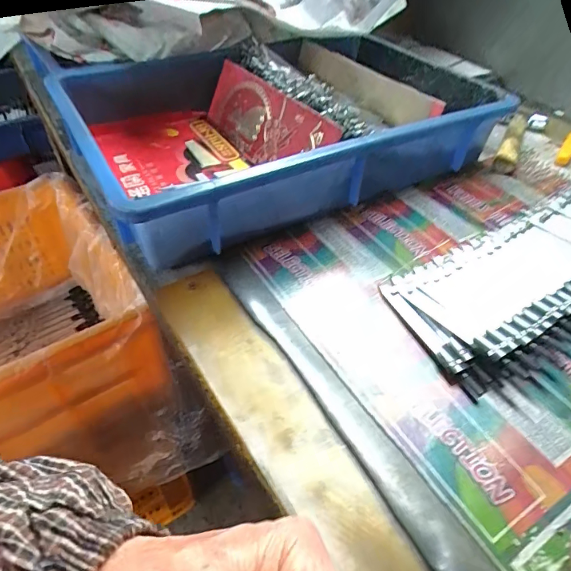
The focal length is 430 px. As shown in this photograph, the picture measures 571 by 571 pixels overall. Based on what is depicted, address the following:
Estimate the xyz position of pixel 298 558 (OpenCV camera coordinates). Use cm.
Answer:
(0.5, 10.2, 16.0)

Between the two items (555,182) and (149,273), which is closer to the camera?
(149,273)

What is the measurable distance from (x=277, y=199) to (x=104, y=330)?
0.252m

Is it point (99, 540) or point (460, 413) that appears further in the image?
point (460, 413)

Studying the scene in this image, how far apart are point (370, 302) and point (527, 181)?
28.0 centimetres

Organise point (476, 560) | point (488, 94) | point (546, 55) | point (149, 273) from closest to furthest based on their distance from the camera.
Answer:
point (476, 560) → point (149, 273) → point (488, 94) → point (546, 55)

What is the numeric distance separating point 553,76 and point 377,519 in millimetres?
653

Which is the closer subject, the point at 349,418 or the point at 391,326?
the point at 349,418

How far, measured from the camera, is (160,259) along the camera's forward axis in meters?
0.350

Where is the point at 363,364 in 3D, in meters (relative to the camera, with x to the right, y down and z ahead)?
(0.055, 0.056, 0.302)

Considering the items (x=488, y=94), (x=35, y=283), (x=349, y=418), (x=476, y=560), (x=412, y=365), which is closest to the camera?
(x=476, y=560)

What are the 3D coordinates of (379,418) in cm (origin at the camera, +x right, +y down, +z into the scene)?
(5.9, 8.5, 27.1)

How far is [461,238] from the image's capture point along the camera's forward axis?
1.322ft

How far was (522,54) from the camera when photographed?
603mm

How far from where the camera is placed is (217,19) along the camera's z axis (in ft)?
1.488

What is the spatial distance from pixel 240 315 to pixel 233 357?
0.128 ft

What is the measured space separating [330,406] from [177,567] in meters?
0.138

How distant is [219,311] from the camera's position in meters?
0.330

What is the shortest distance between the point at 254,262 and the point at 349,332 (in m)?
0.105

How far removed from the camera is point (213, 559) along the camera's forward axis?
158 mm

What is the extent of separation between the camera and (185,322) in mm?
319

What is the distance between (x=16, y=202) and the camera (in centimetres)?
64.1

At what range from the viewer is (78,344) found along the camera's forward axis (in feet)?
1.520
